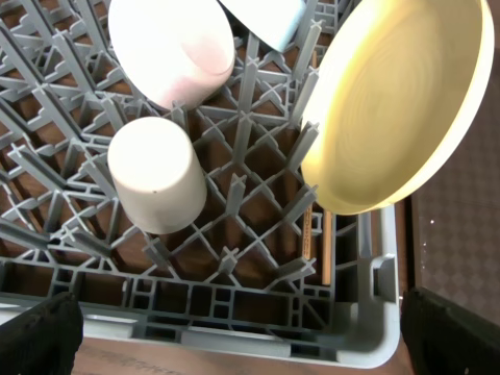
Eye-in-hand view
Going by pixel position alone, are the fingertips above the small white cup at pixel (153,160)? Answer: no
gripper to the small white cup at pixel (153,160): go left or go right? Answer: left
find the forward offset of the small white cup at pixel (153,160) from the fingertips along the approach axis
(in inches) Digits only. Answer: 5.5
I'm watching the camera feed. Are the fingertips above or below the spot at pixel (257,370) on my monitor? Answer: above
